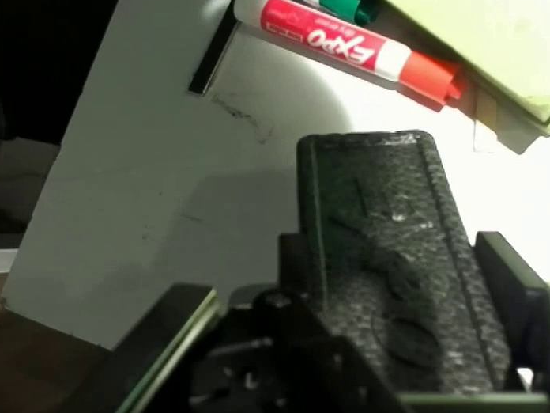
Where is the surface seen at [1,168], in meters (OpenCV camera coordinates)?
(-0.644, -0.089, 1.393)

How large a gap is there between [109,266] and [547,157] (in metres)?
0.21

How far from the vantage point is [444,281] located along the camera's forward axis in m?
0.14

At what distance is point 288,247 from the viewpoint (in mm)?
152

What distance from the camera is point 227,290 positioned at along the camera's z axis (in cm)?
27.6

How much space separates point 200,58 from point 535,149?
17.0 centimetres

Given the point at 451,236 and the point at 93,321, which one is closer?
the point at 451,236

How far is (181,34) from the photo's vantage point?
1.022 feet

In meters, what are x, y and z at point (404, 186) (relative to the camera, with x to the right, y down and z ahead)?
(0.037, -0.006, 0.164)

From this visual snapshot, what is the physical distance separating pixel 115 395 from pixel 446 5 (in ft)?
0.67

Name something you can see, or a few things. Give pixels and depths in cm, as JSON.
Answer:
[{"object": "dark grey eraser", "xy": [373, 178], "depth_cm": 16.7}, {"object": "white panel", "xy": [105, 241], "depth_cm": 30.3}]

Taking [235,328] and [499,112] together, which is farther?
[499,112]

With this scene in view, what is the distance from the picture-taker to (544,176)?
0.786 feet

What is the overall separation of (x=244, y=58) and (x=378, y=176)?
15.0 cm

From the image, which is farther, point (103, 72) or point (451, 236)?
point (103, 72)

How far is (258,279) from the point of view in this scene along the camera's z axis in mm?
272

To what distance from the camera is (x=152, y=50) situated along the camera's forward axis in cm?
31.6

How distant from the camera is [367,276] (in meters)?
0.14
